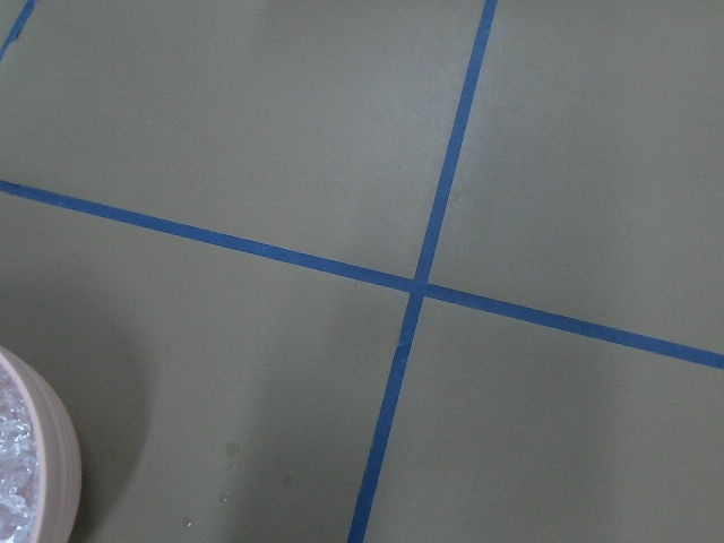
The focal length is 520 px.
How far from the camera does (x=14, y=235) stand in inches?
16.03

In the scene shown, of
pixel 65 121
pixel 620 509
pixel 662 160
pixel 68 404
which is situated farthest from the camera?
pixel 65 121

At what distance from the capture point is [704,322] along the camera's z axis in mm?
362

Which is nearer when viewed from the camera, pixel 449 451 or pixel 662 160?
pixel 449 451

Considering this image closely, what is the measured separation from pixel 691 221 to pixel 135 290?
41.3 cm

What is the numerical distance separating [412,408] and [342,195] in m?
0.17

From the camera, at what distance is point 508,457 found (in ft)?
1.13

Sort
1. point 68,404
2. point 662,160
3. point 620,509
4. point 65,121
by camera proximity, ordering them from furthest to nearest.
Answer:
point 65,121 > point 662,160 > point 68,404 > point 620,509

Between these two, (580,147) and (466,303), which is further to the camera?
(580,147)

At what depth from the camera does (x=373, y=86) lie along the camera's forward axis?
42.7 cm

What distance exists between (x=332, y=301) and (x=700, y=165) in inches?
11.65

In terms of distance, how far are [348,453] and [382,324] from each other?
90 millimetres

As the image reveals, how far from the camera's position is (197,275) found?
1.279 feet

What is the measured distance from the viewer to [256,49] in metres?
0.44

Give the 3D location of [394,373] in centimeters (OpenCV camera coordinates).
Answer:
(2.1, 7.2, 36.3)

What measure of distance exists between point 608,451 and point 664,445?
0.04m

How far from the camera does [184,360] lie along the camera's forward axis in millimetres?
373

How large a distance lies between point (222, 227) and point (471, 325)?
0.20 m

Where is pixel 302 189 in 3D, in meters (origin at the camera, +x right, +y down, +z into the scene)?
(-0.047, -0.062, 0.405)

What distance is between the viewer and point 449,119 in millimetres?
415

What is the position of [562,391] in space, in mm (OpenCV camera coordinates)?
(135, 83, 354)

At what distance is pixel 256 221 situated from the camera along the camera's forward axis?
400 millimetres

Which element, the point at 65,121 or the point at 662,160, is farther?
the point at 65,121
